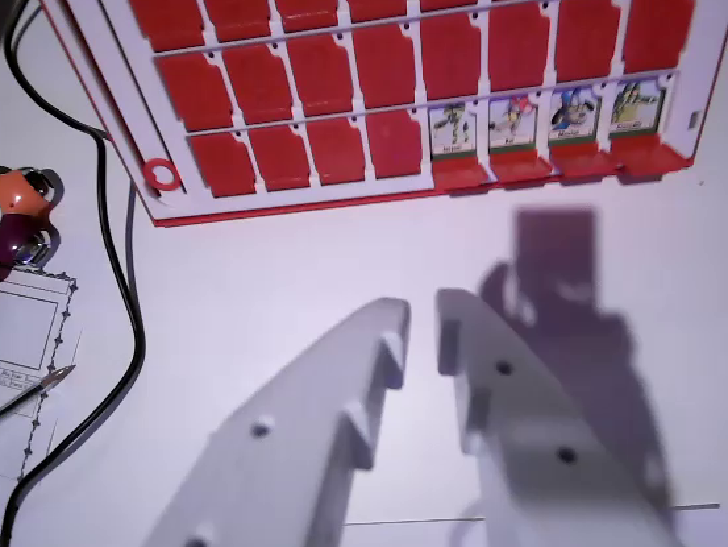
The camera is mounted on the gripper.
- What distance is pixel [54, 255] from the camera at? Round it.
- approx. 29 centimetres
- Locate a red board and estimate the distance from the camera (centimeters).
- [420, 59], 21 centimetres
